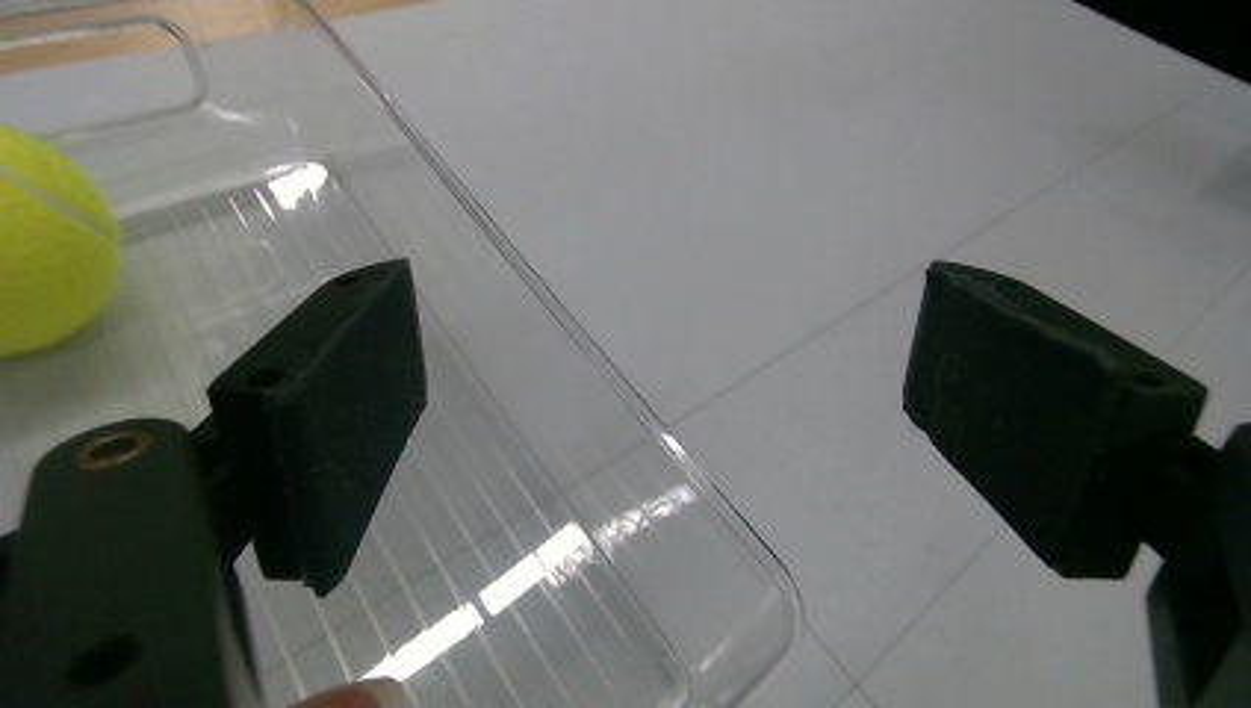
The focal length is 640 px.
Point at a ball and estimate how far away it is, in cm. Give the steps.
Location: (45, 246)
Edges: (60, 151), (60, 340)
Apparent size = 340 - 151 = 189 px
Real size ≈ 5.3 cm
Depth = focal length * real size / apparent size = 640 * 5.3 / 189 = 17.9 cm
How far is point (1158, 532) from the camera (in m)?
0.07
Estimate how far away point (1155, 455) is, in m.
0.07
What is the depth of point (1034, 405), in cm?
7.9
